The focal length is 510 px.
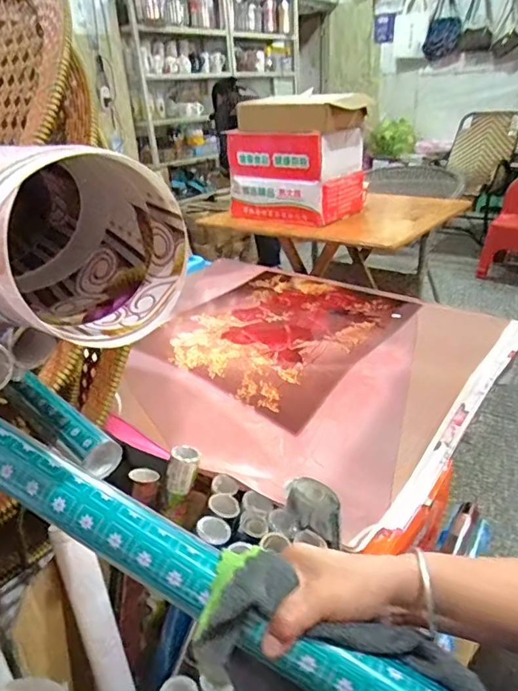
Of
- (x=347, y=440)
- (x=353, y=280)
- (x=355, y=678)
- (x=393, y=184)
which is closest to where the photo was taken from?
(x=355, y=678)

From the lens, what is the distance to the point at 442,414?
1048 mm

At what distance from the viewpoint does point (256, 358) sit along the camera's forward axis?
1.170m

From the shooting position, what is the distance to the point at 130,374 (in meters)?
1.101

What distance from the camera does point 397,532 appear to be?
33.94 inches

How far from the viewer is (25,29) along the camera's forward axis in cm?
78.4

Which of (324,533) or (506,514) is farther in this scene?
(506,514)

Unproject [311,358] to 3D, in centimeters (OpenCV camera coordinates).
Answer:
(12.1, 2.9, 118.1)

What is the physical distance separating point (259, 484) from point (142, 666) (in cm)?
33.5

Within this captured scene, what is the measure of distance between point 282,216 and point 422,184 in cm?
101.3

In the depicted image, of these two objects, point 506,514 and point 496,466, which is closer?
point 506,514

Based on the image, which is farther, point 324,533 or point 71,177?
point 324,533

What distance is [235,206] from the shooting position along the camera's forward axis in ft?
5.960

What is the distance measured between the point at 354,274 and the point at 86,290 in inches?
71.07

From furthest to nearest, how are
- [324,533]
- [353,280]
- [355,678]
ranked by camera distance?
[353,280]
[324,533]
[355,678]

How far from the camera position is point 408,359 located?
3.822 ft

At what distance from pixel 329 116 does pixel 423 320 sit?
26.53 inches

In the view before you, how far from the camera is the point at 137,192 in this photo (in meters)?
0.399

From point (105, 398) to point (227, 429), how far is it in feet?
0.882

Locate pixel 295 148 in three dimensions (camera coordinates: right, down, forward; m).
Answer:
(0.112, -0.606, 1.579)

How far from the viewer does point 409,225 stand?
167.5 cm

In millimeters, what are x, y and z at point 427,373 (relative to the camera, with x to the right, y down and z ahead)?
(379, 63, 1153)

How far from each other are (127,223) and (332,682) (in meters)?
0.384
